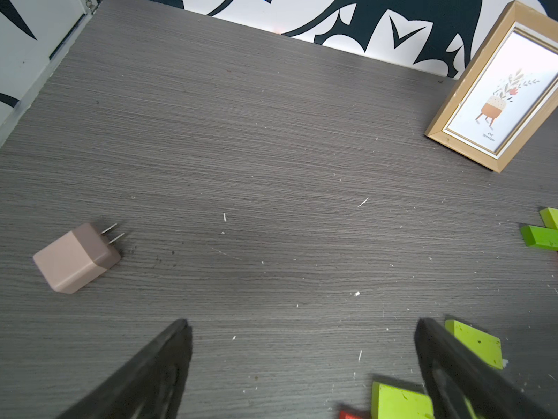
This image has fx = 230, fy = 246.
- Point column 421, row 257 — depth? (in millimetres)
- roughly 294 millimetres
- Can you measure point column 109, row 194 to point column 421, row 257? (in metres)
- roughly 0.381 metres
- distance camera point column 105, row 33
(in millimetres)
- roughly 384 millimetres
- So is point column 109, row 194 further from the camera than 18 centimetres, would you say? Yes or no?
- yes
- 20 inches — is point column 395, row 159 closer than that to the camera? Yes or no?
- yes
